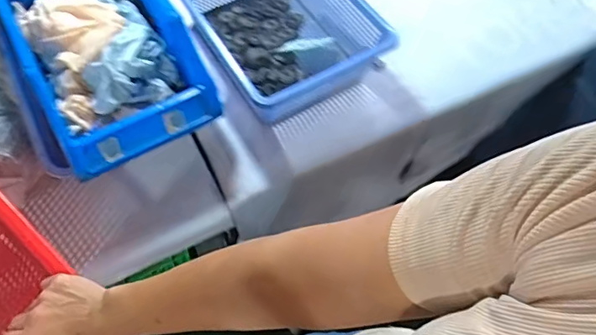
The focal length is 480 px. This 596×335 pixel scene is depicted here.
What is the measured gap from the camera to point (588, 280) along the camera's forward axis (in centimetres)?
20.4

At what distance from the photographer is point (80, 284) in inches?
18.67

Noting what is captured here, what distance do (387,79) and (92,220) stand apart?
0.509 metres

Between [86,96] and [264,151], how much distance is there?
0.267 m

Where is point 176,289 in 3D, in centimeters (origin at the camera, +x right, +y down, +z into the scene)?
(-10.7, 10.5, 41.7)

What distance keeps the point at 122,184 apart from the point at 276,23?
1.253 ft

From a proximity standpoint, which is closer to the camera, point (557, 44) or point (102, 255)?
point (102, 255)

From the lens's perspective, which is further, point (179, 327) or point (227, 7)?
point (227, 7)

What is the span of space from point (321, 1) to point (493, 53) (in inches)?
12.15

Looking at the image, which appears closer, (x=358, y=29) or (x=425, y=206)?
(x=425, y=206)

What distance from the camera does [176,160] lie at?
27.60 inches

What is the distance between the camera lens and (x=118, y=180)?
0.671 m

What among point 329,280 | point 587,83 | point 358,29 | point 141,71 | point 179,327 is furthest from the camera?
point 587,83

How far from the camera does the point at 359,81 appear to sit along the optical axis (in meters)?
0.791

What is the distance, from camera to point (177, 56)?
66.8 centimetres

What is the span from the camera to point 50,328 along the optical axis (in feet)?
1.452

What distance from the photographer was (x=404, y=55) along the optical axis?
32.38 inches

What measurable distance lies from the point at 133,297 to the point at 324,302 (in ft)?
0.614

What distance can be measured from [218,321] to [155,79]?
1.212 ft

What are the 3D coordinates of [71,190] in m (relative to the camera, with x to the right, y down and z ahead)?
(-0.323, 0.033, 0.655)

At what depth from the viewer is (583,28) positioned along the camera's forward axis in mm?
893

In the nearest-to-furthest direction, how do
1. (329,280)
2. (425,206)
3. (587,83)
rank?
(425,206), (329,280), (587,83)

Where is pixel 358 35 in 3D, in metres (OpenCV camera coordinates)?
(0.094, -0.215, 0.781)
